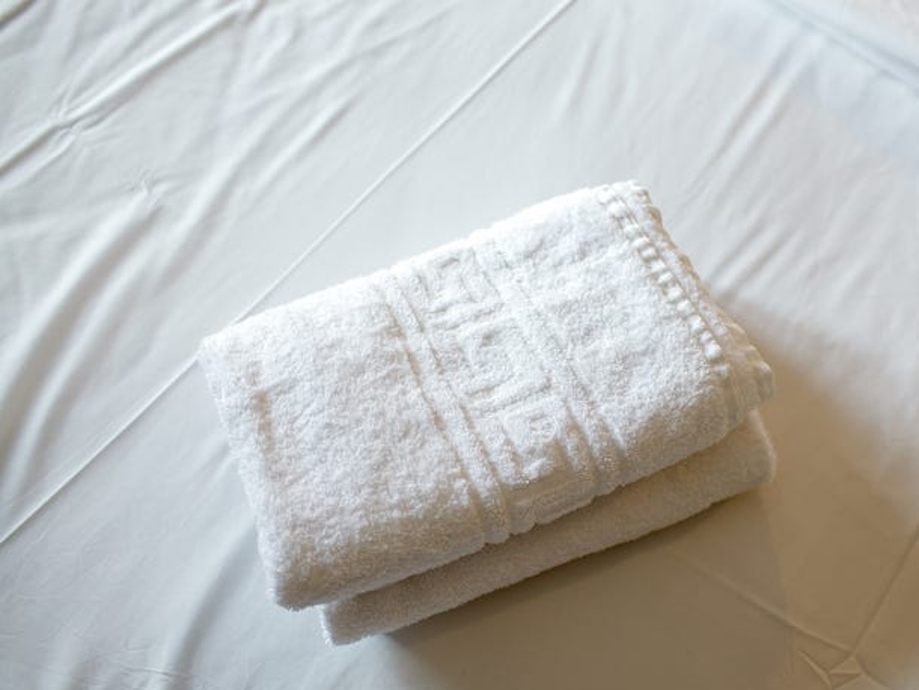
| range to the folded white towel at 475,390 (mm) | 678 |
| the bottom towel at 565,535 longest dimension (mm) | 248 |
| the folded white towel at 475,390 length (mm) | 252 |
